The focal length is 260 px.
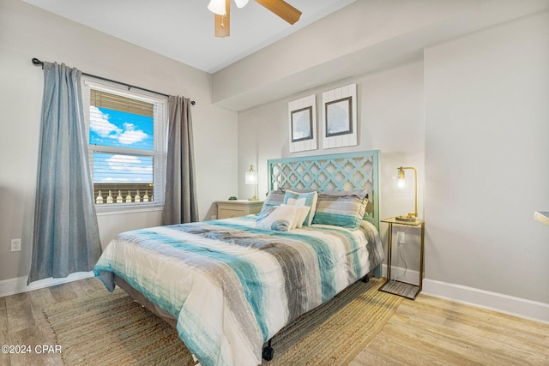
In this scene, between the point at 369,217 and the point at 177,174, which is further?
the point at 177,174

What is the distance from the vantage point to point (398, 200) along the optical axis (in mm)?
2797

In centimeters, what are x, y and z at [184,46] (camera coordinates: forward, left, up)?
(335, 117, 177)

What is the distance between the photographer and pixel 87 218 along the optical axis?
2762 millimetres

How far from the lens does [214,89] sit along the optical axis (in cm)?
410

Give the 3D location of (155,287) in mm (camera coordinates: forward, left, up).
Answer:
(1567, 723, -637)

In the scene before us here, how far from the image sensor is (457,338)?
1.72m

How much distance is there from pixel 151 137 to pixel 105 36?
4.13ft

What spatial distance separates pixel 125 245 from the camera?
2.00 meters

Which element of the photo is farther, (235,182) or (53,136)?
(235,182)

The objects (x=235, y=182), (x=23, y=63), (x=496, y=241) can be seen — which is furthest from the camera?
(x=235, y=182)

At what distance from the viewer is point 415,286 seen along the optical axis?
2.57 meters

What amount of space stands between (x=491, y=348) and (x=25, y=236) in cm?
396

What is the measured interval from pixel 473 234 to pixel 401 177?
29.3 inches

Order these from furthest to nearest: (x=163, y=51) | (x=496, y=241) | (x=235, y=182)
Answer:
(x=235, y=182) → (x=163, y=51) → (x=496, y=241)

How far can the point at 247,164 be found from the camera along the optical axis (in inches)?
174

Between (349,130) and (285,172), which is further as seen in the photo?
(285,172)

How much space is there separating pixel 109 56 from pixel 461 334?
436cm

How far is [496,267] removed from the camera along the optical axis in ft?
6.92

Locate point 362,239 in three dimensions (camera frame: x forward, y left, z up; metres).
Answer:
(2.40, -0.82, -0.53)

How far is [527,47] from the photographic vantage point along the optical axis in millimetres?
2004

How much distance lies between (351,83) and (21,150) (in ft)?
11.8

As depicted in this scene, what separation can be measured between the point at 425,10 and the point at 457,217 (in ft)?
5.79
